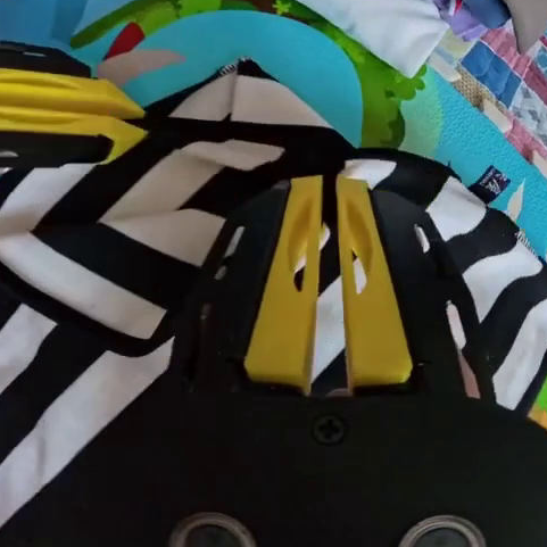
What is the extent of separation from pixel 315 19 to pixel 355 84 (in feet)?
0.29

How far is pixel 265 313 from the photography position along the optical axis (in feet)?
0.25

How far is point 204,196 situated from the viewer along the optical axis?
8.43 inches

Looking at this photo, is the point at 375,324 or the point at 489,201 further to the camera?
the point at 489,201

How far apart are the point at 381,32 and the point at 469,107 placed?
127 mm

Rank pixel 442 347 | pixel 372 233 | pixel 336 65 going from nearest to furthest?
pixel 442 347 < pixel 372 233 < pixel 336 65

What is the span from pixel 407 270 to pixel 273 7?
31.0cm

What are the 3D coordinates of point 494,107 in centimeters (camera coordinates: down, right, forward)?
(-17.0, 24.0, 25.9)

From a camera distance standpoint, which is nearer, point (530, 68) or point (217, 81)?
point (217, 81)

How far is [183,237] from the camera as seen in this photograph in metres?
0.21

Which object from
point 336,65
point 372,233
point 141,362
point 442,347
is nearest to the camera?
point 442,347

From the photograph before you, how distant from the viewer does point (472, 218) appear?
20.7 centimetres

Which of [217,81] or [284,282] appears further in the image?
[217,81]

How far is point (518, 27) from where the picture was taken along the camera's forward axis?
141 millimetres

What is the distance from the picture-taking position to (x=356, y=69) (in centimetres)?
24.4

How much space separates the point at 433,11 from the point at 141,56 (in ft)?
0.89

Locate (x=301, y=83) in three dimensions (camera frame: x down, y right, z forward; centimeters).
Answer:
(-16.0, 2.1, 23.9)

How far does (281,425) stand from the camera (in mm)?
55

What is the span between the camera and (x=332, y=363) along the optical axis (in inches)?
8.26

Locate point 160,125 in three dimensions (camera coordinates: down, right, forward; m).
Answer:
(-0.102, -0.086, 0.211)

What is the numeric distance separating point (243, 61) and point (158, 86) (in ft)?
0.25

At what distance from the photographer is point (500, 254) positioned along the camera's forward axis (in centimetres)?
20.8

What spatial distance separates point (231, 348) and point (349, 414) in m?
0.03
